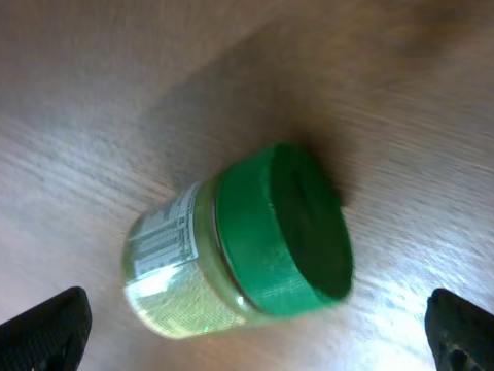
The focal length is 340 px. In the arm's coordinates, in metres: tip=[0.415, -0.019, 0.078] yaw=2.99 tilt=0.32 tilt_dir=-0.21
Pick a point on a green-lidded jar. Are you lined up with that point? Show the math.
Green-lidded jar: at (238, 258)
Going straight down, the gripper lands at: (272, 266)
Gap right in the picture ≈ -0.012 m
Gap up in the picture ≈ 0.000 m
Picture right, in the arm's axes = (cos(yaw), sin(yaw)) = (cos(2.99), sin(2.99)) = (-0.989, 0.151)
Picture up, in the arm's axes = (-sin(yaw), cos(yaw)) = (-0.151, -0.989)
Move = gap right × picture right + gap up × picture up = -0.012 × (-0.989, 0.151) + 0.000 × (-0.151, -0.989) = (0.012, -0.002) m
New position = tip + move = (0.415, -0.019) + (0.012, -0.002) = (0.427, -0.021) m
Length of the move = √(0.012² + (-0.002)²) = 0.012 m
Lined up (within 0.02 m)? 0.012 < 0.02, so yes
